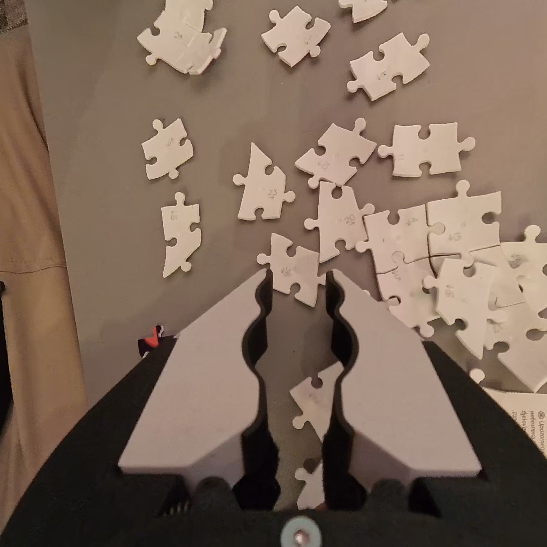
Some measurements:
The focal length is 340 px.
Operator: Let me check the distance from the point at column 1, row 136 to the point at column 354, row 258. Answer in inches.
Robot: around 11.2 in
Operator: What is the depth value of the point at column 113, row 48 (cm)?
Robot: around 24.0 cm
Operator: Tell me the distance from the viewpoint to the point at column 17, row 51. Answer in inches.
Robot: around 11.9 in
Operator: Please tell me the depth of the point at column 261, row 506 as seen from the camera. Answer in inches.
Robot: around 6.1 in
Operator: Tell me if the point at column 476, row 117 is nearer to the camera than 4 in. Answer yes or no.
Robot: no
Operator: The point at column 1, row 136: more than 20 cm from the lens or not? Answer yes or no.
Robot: yes
